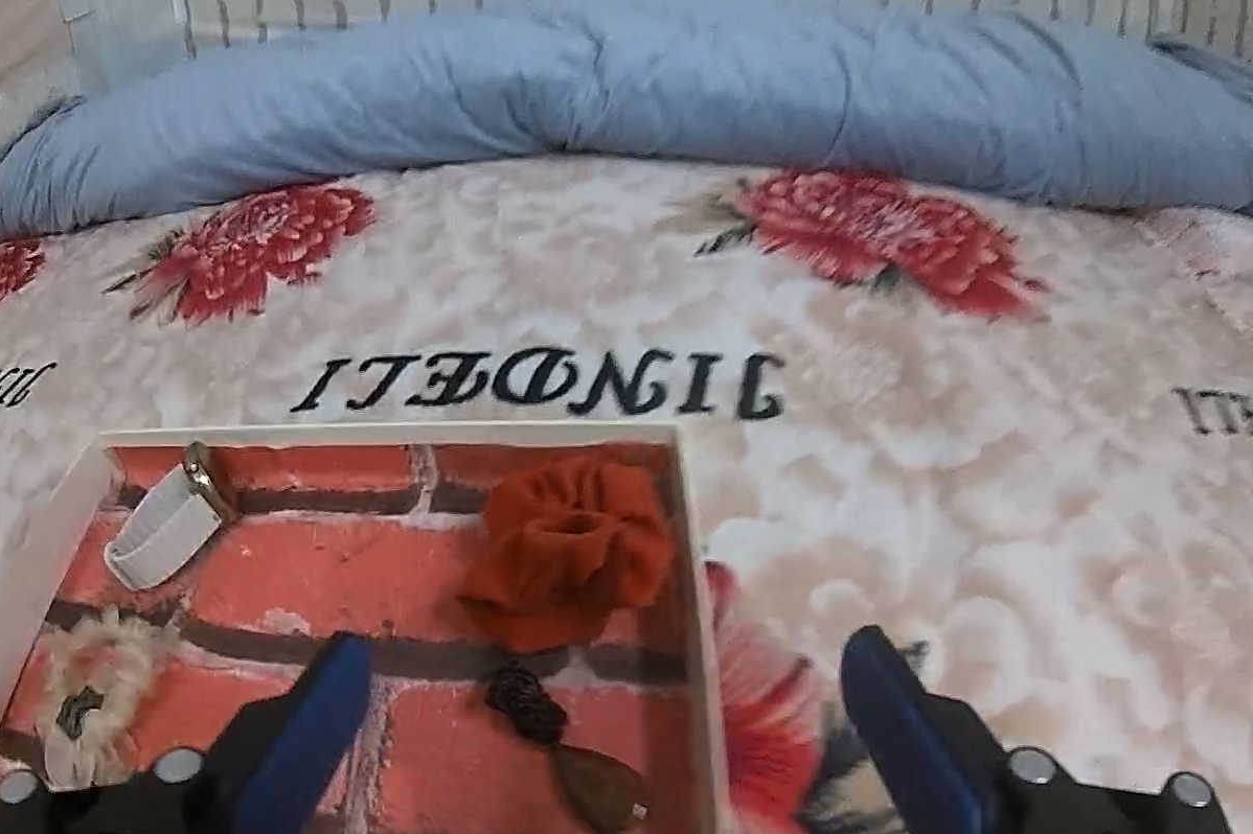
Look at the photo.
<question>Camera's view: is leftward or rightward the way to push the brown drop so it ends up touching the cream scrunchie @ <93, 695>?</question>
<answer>Leftward</answer>
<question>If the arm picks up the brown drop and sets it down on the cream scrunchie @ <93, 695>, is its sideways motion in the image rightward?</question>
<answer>No</answer>
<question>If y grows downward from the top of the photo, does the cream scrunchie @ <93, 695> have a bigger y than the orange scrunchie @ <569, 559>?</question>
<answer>Yes</answer>
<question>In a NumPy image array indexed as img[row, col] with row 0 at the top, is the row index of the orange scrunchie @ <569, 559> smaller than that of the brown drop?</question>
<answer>Yes</answer>
